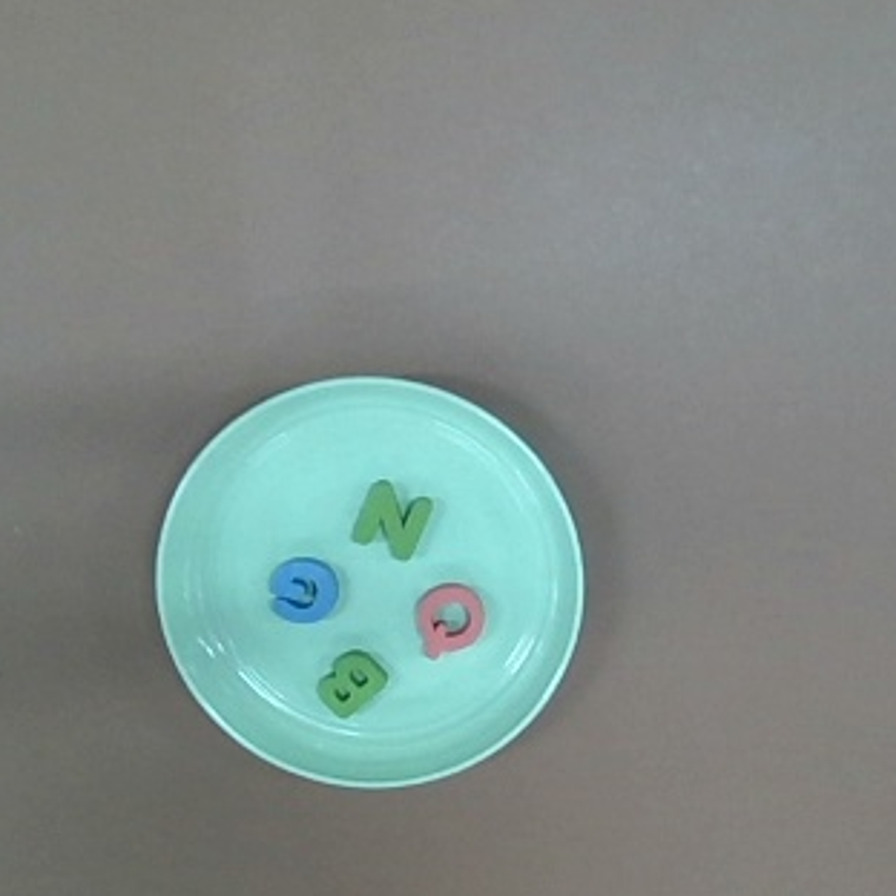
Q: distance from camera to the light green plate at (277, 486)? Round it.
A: approximately 53 cm
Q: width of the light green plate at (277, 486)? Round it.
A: approximately 20 cm
